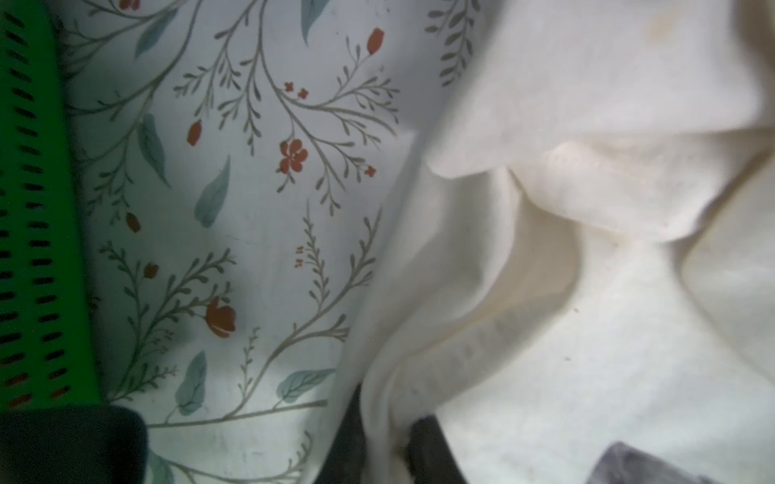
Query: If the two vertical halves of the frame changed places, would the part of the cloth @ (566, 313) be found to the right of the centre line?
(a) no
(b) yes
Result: a
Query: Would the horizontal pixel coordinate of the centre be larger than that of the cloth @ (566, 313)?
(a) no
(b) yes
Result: a
